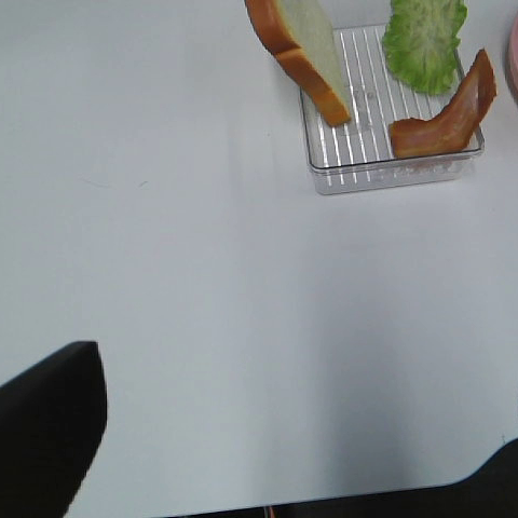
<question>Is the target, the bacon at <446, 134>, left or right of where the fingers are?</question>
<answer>right</answer>
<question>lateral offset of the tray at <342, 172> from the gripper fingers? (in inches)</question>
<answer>right 1.0 inches</answer>
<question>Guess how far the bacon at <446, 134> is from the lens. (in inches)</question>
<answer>roughly 17.4 inches</answer>
